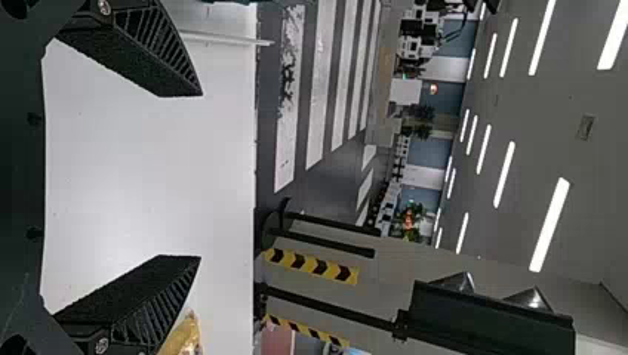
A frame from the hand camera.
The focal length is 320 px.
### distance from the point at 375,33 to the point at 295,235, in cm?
Approx. 445.3 cm.

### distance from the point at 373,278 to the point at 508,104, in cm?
Approx. 576.8 cm.

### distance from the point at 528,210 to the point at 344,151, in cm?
Approx. 269.1 cm.

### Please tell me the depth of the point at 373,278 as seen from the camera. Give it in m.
Approx. 2.466 m.

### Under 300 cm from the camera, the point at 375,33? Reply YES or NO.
NO.

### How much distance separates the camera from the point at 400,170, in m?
Approx. 14.207 m.

